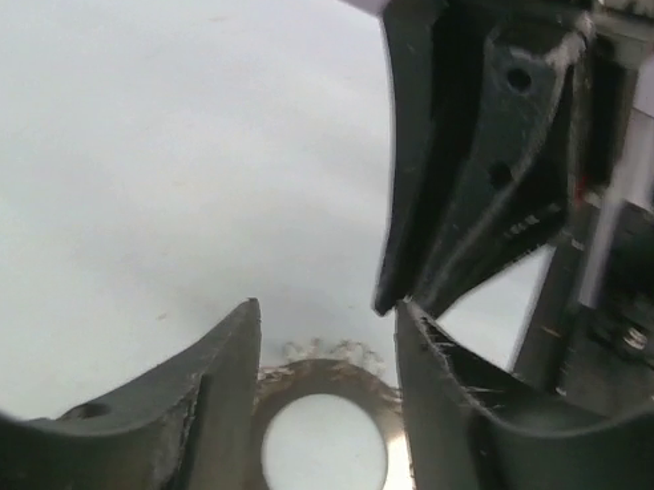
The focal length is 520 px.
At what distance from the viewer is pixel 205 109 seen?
53.6 cm

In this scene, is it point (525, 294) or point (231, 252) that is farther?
point (525, 294)

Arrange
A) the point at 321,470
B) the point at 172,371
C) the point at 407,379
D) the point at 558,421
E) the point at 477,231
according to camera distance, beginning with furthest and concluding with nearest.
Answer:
the point at 321,470 > the point at 477,231 > the point at 407,379 > the point at 172,371 > the point at 558,421

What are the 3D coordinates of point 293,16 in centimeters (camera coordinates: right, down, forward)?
(-4.5, -30.1, 68.5)

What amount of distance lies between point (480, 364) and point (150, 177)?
421 millimetres

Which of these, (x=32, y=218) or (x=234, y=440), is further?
(x=32, y=218)

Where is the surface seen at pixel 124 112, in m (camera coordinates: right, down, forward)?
(-0.199, -0.130, 0.510)

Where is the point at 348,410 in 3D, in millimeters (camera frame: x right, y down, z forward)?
(16, 119, 369)

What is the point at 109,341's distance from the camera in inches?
14.37

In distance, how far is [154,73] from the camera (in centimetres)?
55.6

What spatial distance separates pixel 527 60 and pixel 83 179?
0.41 meters

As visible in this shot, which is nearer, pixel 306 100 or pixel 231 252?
pixel 231 252

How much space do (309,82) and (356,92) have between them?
57 mm

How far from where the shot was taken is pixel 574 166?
0.18m

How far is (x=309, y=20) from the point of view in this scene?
687 mm

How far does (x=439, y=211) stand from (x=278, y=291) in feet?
0.78

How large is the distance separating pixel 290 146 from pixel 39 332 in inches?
11.19

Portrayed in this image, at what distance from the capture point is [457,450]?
0.254ft

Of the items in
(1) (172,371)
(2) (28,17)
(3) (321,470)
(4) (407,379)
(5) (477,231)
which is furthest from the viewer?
(2) (28,17)

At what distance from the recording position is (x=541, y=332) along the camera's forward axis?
1.486ft

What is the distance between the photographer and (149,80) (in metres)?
0.55

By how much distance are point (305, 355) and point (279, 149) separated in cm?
22.4

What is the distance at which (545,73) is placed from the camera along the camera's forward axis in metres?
0.14
